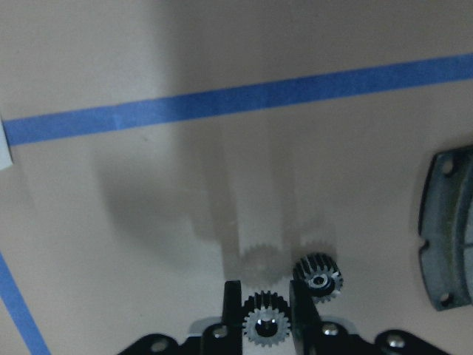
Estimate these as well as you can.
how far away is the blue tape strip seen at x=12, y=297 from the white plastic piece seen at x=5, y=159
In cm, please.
7.1 cm.
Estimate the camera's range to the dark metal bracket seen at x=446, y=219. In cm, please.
15.3 cm.
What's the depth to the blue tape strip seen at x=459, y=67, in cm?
13.3 cm.
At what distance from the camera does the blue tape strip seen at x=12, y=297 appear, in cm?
16.1 cm.
